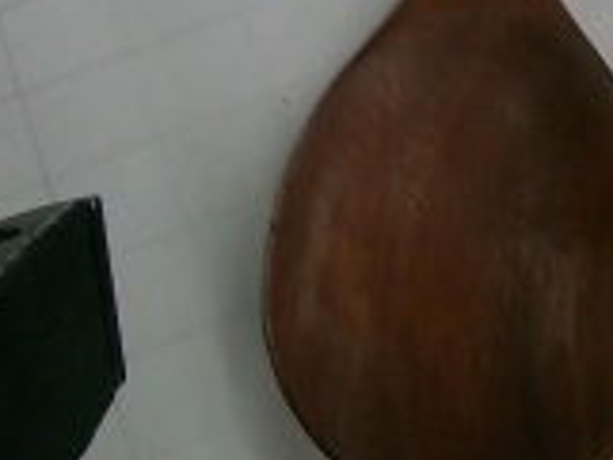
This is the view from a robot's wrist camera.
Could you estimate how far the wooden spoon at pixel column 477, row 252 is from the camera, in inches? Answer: 5.7 inches
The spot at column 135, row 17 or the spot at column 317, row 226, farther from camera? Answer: The spot at column 135, row 17
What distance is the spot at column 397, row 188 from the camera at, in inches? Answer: 5.9 inches
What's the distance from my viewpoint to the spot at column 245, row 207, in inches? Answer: 6.6 inches
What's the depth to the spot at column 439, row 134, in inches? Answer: 5.9 inches
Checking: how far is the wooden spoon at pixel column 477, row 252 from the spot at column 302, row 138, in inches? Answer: 1.5 inches
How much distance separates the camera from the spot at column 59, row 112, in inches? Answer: 6.9 inches
